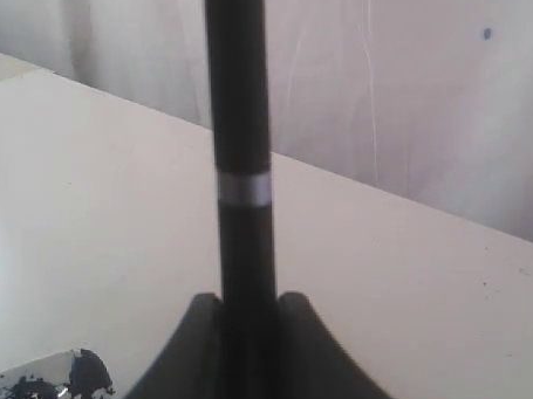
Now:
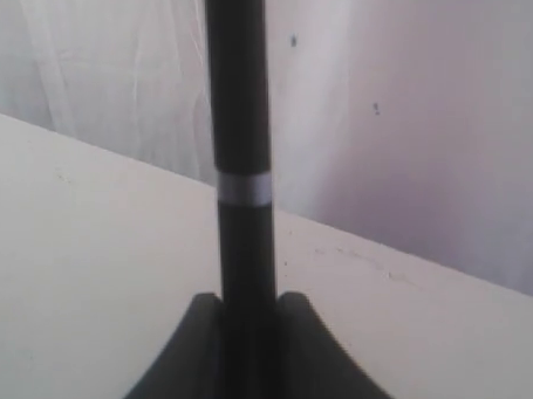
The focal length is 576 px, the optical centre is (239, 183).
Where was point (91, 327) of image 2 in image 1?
hidden
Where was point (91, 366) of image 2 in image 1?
hidden
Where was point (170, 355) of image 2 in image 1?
on the gripper
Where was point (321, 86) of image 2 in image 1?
[518, 82]
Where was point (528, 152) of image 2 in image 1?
out of view
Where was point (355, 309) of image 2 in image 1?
out of view
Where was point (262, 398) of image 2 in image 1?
on the gripper
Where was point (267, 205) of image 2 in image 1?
moved
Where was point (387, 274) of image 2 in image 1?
out of view
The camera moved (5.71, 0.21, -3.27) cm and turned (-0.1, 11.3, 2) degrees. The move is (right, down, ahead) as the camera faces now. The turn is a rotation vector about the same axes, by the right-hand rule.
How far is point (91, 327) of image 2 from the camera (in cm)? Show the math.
In image 1: hidden, so can't triangulate
Estimated depth: about 46.0 cm
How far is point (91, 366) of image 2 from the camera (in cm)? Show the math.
In image 1: hidden, so can't triangulate
Estimated depth: about 42.3 cm
